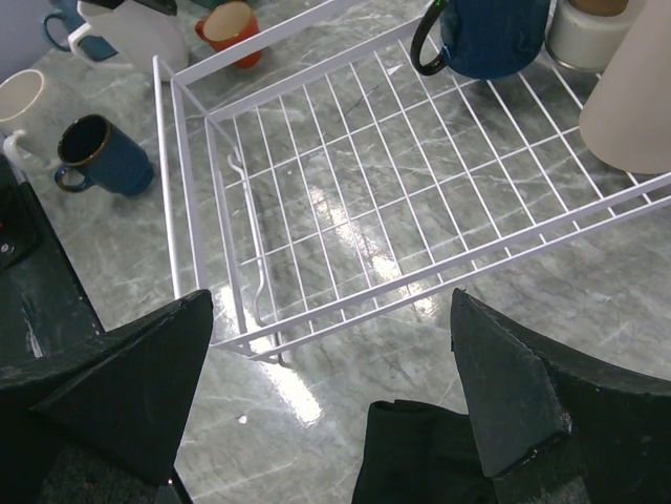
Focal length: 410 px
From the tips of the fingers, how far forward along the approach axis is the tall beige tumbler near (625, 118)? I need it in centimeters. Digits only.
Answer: 16.2
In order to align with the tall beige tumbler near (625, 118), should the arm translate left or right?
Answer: right
